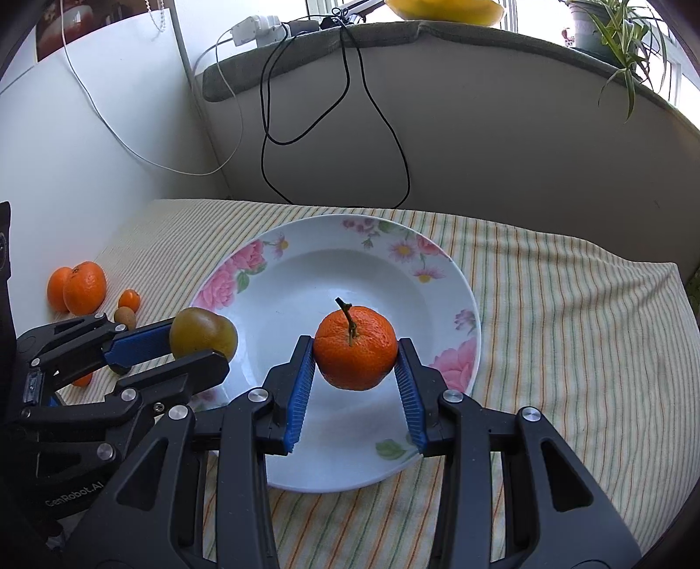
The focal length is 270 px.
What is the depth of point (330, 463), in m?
0.099
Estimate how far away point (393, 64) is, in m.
0.281
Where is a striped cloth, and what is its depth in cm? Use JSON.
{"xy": [546, 306], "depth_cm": 15.6}
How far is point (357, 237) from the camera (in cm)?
19.4
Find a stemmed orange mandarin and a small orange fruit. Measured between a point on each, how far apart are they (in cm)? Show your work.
Stemmed orange mandarin: pixel (355, 347), depth ≈ 10.3 cm
Small orange fruit: pixel (129, 300), depth ≈ 20.6 cm
Offset in the image plane ≈ 22.9 cm
Depth offset = 20.6 - 10.3 = 10.3 cm
Total distance = √(offset in the image plane² + depth offset²) = √(22.9² + 10.3²) = 25.1 cm
